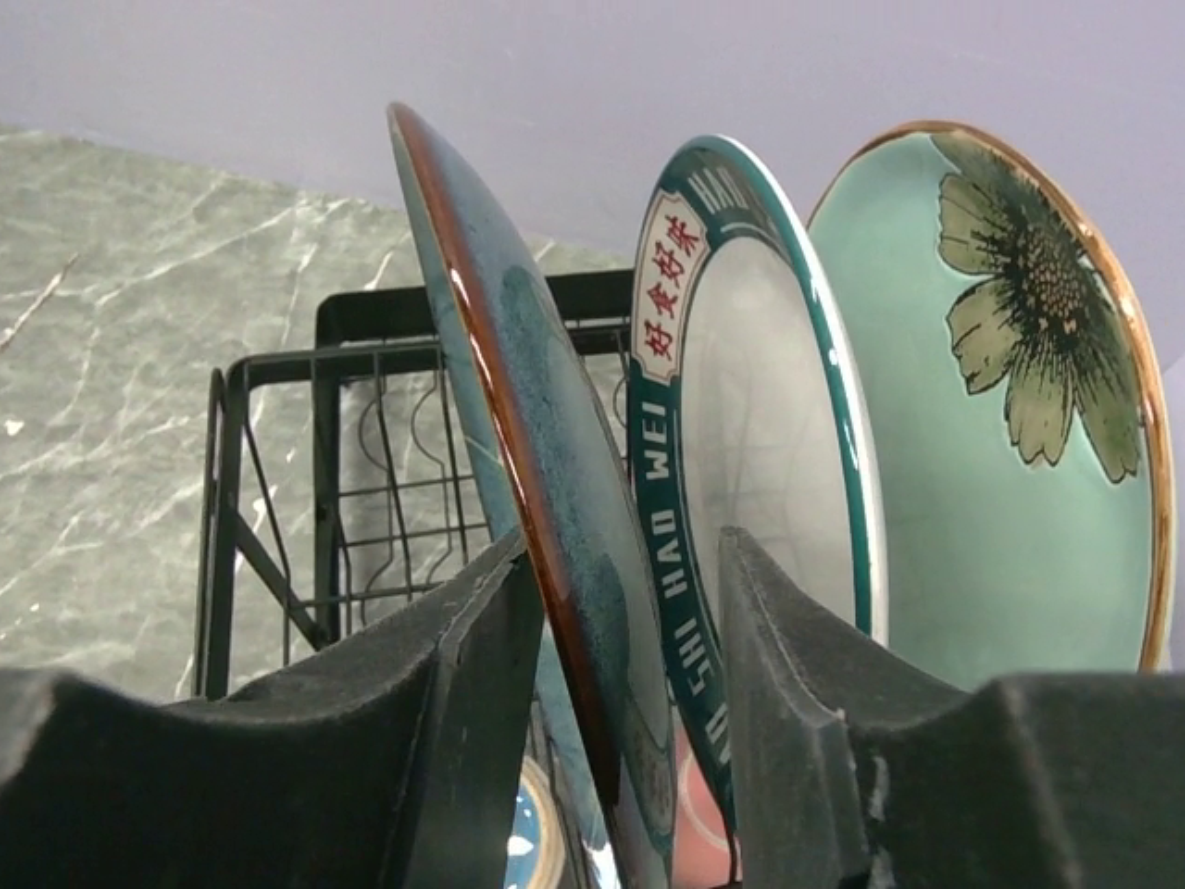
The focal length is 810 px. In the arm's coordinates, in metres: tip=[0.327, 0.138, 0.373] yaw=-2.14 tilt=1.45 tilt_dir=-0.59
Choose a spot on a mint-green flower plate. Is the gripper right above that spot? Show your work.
Mint-green flower plate: pixel (987, 300)
Going straight down, the gripper lands at: (629, 541)
Error right in the image ≈ 0.099 m
Error up in the image ≈ 0.087 m
Image right, in the arm's axes = (cos(yaw), sin(yaw)) = (cos(-2.14), sin(-2.14)) = (-0.539, -0.842)
Image up, in the arm's axes = (-sin(yaw), cos(yaw)) = (0.842, -0.539)
Move = error right × image right + error up × image up = 0.099 × (-0.539, -0.842) + 0.087 × (0.842, -0.539) = (0.020, -0.130) m
New position = tip + move = (0.327, 0.138) + (0.020, -0.130) = (0.347, 0.008) m
Length of the move = √(0.020² + (-0.130)²) = 0.132 m
Lined up (within 0.02 m)? 0.132 ≥ 0.02, so no
